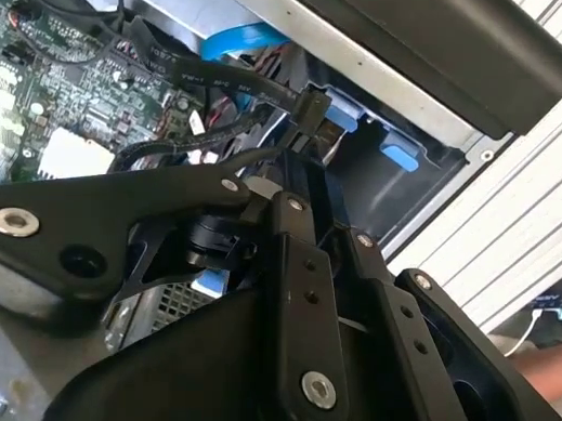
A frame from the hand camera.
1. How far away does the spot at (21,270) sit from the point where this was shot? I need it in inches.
That's 2.5 in.
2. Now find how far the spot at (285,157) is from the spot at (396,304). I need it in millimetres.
Somewhere around 76 mm.
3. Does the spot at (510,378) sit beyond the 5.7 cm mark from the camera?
Yes
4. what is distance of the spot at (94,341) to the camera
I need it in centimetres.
The depth is 7.3 cm.
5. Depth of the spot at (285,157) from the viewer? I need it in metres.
The depth is 0.157 m.
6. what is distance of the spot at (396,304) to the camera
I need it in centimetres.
Roughly 9.8 cm.
